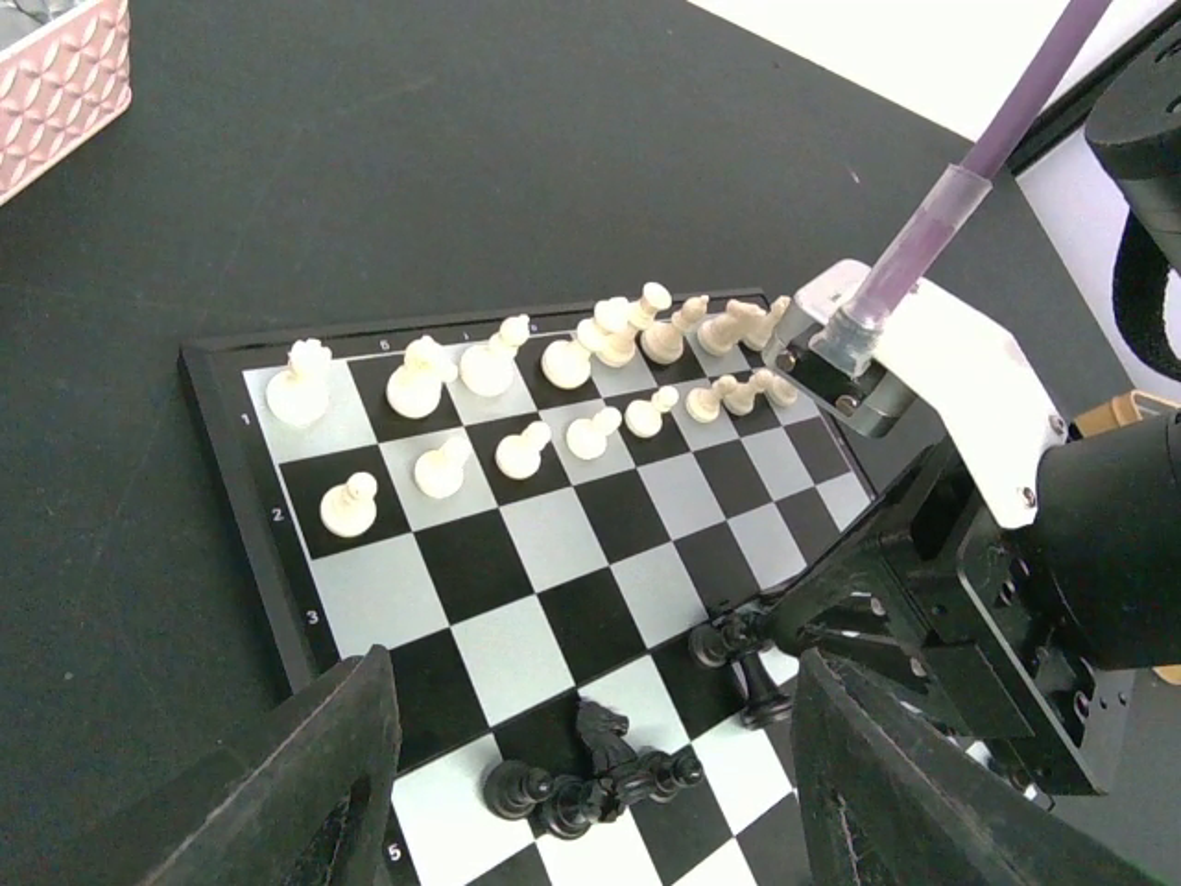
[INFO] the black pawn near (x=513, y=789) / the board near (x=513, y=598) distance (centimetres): 5.7
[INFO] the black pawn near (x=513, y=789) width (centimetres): 1.6
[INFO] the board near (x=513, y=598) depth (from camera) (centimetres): 23.1
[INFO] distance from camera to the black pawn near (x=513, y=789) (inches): 7.7
